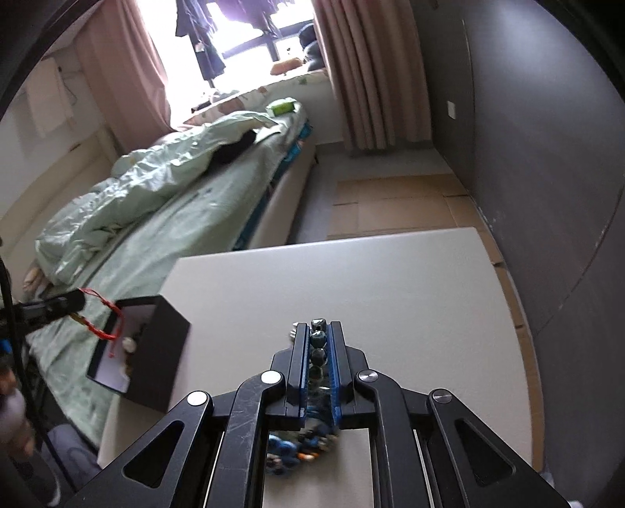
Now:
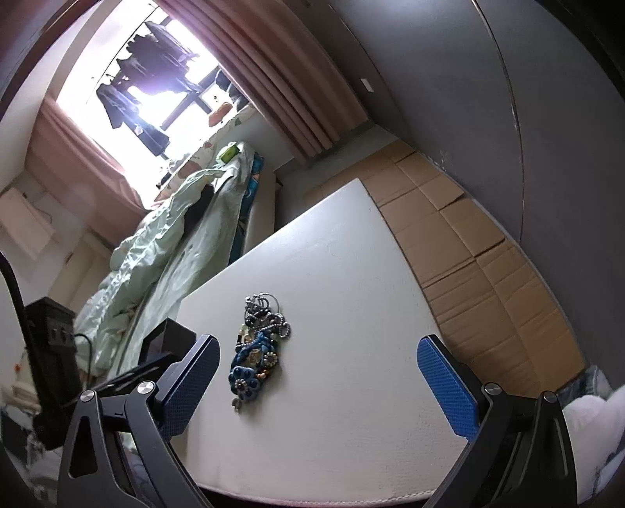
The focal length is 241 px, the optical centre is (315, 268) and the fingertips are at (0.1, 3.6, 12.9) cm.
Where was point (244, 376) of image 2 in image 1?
[280, 452]
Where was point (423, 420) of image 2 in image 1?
out of view
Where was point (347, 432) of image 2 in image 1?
out of view
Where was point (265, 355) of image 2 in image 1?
[322, 436]
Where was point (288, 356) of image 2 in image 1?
[352, 447]
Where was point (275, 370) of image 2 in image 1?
[327, 456]
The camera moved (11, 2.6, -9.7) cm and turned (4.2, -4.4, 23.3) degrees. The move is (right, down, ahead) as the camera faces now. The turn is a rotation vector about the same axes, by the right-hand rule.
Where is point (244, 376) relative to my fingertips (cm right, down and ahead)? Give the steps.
Match in image 1: (280, 452)
Lens distortion: too large to triangulate
Depth by eye: about 22.0 cm
Right of the camera: about -7.3 cm
Down from the camera: about 10.9 cm
Offset = (right, down, depth) - fingertips = (-7.3, 10.9, 22.0) - (0.1, 3.6, 12.9) = (-7.4, 7.3, 9.1) cm
If I closed now, would that point be between the fingertips? no
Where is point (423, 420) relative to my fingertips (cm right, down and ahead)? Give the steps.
Match in image 1: out of view, so can't triangulate
Depth by eye: about 11.9 cm
Right of the camera: about 6.8 cm
Down from the camera: about 9.6 cm
Offset = (right, down, depth) - fingertips = (6.8, 9.6, 11.9) - (0.1, 3.6, 12.9) = (6.7, 6.0, -1.0) cm
If I closed now, would that point be between the fingertips? no
